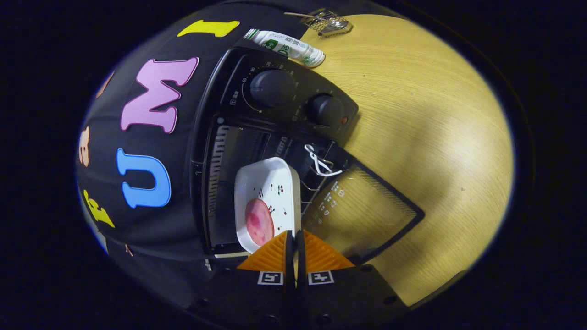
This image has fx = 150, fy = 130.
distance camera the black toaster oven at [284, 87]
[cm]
9.7 centimeters.

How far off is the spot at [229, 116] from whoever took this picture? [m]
0.099 meters.

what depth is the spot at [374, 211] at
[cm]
17.6 centimeters.

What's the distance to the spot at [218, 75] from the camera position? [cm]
7.3 centimeters.

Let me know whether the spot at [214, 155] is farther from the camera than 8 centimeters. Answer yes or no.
Yes.

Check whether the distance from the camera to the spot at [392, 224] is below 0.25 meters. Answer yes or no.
Yes.

